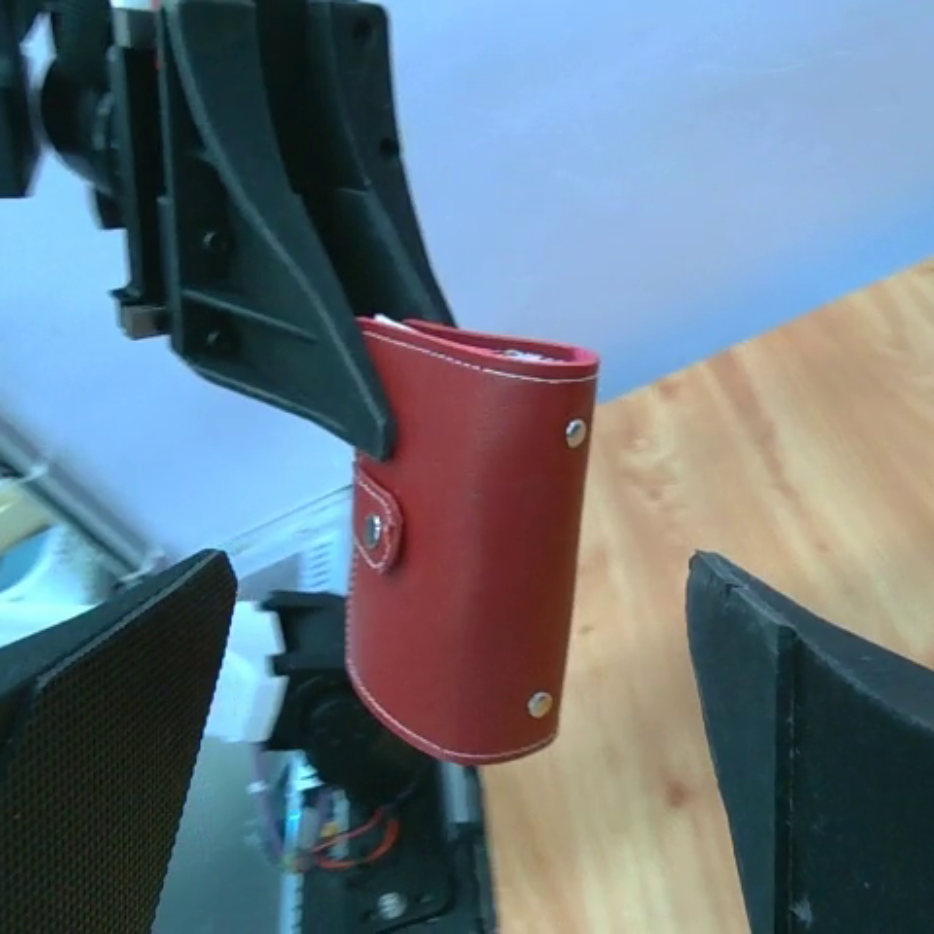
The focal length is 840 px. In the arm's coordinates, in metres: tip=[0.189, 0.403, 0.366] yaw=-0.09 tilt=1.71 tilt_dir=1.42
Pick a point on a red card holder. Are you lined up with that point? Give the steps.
Red card holder: pixel (467, 504)
Going straight down, the gripper lands: below the image
Gap right in the image ~ -0.006 m
Gap up in the image ~ 0.037 m
Image right, in the arm's axes = (cos(yaw), sin(yaw)) = (cos(-0.09), sin(-0.09)) = (0.996, -0.090)
Image up, in the arm's axes = (-sin(yaw), cos(yaw)) = (0.090, 0.996)
Move = gap right * image right + gap up * image up = -0.006 * (0.996, -0.090) + 0.037 * (0.090, 0.996) = (-0.003, 0.037) m
Target = tip + move = (0.189, 0.403) + (-0.003, 0.037) = (0.186, 0.440) m
Distance to move = sqrt((-0.003)**2 + 0.037**2) = 0.037 m
Lined up (within 0.02 m)? 0.037 >= 0.02, so no
